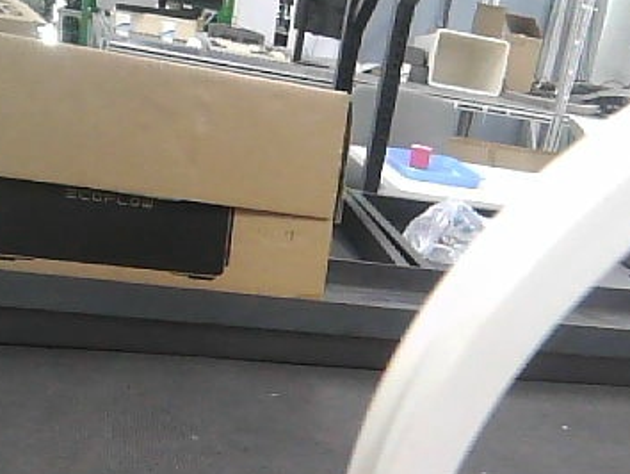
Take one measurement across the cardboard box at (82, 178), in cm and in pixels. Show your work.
Actual size: about 21.2 cm
Endpoints: (71, 274), (97, 51)
Size in pixels = sqrt((97 - 71)^2 + (274 - 51)^2) = 225 px
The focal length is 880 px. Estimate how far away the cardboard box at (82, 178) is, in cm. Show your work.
Depth = focal length * actual size / size in pixels = 880 * 21.2 / 225 = 82.9 cm
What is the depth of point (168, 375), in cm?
87.5
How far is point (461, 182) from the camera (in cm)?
225.3
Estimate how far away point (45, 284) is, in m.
0.839
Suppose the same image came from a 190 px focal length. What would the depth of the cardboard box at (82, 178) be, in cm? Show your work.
Depth = focal length * actual size / size in pixels = 190 * 21.2 / 225 = 17.9 cm
